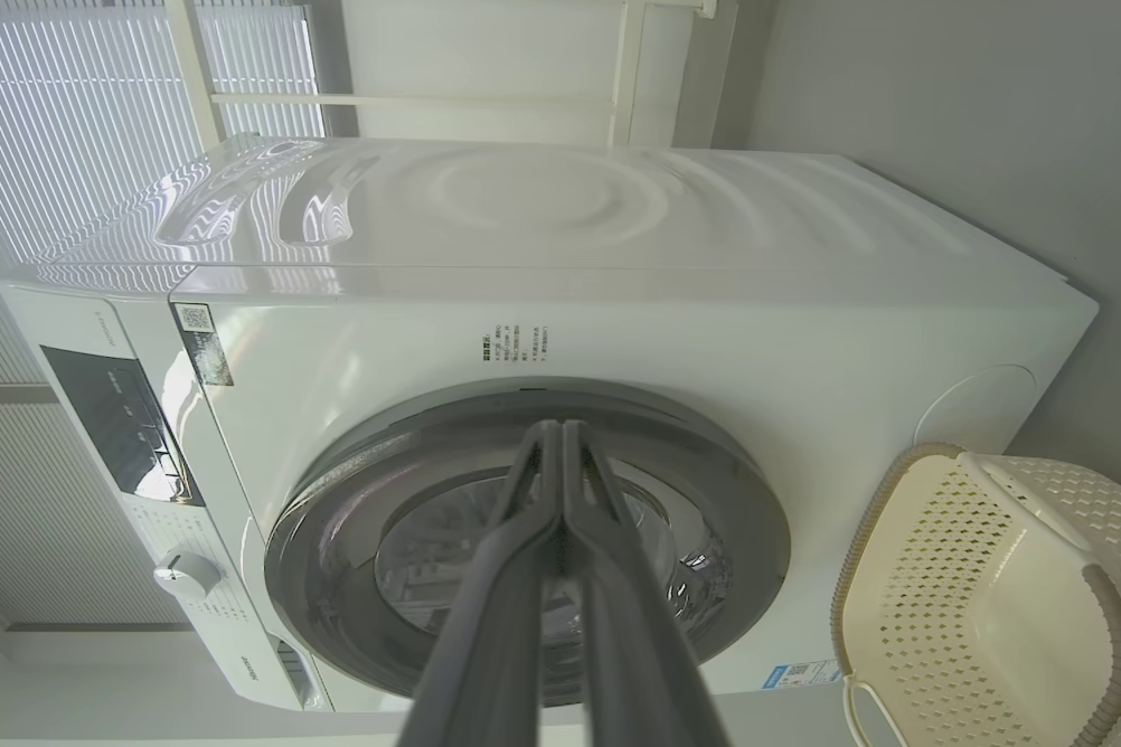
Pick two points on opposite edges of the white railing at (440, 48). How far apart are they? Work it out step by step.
Physical size: about 84.8 cm
Edge pixels: (175, 48), (640, 48)
Apparent size = 640 - 175 = 465 px
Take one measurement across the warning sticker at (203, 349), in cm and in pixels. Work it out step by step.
Physical size: about 6.1 cm
Edge pixels: (188, 303), (216, 385)
Apparent size = sqrt((216 - 188)^2 + (385 - 303)^2) = 87 px
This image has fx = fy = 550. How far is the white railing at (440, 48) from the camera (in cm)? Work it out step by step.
Depth = focal length * physical size / apparent size = 550 * 84.8 / 465 = 100.3 cm
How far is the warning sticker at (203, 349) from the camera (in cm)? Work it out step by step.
Depth = focal length * physical size / apparent size = 550 * 6.1 / 87 = 38.6 cm
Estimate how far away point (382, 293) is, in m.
0.358
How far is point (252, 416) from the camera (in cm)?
39.9
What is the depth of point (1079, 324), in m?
0.400
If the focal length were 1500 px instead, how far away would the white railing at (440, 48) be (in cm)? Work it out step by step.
Depth = focal length * physical size / apparent size = 1500 * 84.8 / 465 = 273.5 cm
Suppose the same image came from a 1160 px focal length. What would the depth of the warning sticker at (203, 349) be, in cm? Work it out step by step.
Depth = focal length * physical size / apparent size = 1160 * 6.1 / 87 = 81.3 cm
